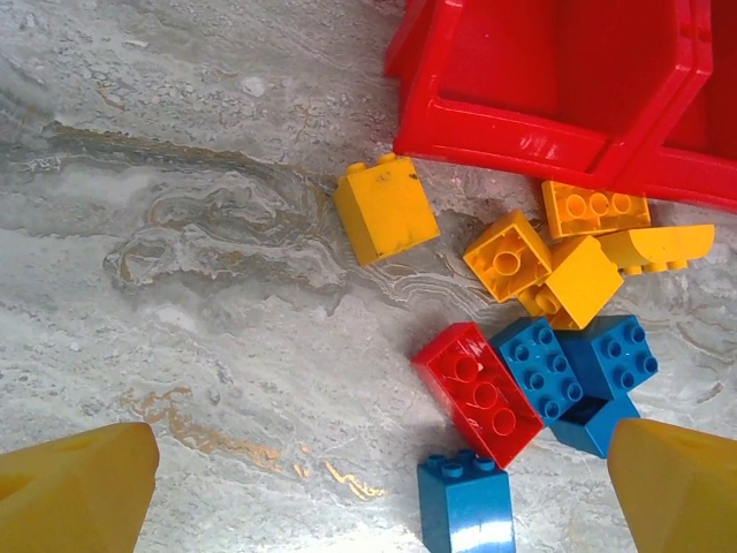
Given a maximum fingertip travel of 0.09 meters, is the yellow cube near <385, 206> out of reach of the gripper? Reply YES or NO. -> YES
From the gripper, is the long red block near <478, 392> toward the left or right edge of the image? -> Right
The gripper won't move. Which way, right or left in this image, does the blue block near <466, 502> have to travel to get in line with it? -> Left
